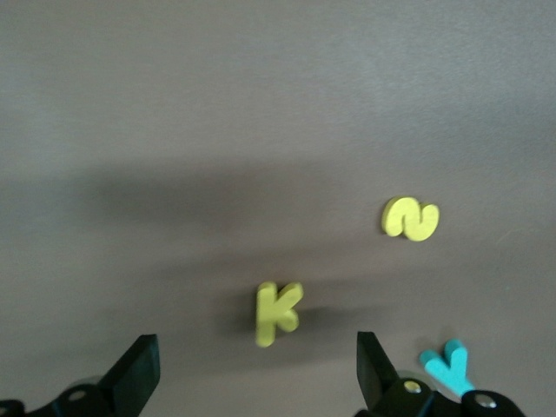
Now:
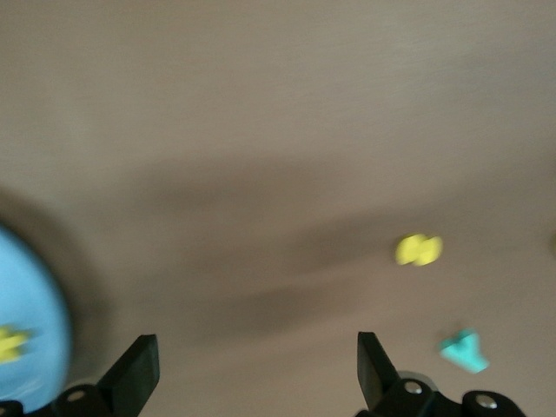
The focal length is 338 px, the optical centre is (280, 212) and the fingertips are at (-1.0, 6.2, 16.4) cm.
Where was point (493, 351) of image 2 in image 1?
[484, 374]
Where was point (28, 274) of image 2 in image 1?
out of view
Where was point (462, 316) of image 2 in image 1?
[451, 322]
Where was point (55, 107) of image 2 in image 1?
out of view
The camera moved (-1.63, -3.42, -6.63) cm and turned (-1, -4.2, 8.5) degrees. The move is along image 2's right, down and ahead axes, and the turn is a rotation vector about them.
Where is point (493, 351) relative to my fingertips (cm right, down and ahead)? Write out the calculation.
Same point in image 1: (484, 374)
Lens distortion: small
With the camera's turn undone = (484, 374) rotated by (1, 4.2, -8.5) degrees = (540, 340)
Parallax in x = 540 − 493 = 47 px
Pixels from centre = 540 − 280 = 260 px
Depth = (focal length × move right − pixels from centre × move ahead) ÷ parallax = (338 × (-1.63) − 260 × (-6.63)) ÷ 47 = (-550.94 − (-1723.8)) ÷ 47 = 1172.86 ÷ 47 = 25.0 cm
Right of the camera ≈ 15.9 cm
Down from the camera ≈ 10.4 cm
From the fingertips = (right, down, depth) − fingertips = (15.9, 10.4, 25.0) − (-1.0, 6.2, 16.4) = (16.9, 4.2, 8.6) cm
Would closing now pinch that exact spot? no
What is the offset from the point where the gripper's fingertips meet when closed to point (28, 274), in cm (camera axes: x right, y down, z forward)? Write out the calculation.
Same point in image 1: out of view, so can't triangulate
Depth ≈ 22.9 cm
Right of the camera ≈ -17.3 cm
Down from the camera ≈ 4.2 cm
From the fingertips = (right, down, depth) − fingertips = (-17.3, 4.2, 22.9) − (-1.0, 6.2, 16.4) = (-16.3, -2.0, 6.5) cm
Would closing now pinch that exact spot? no
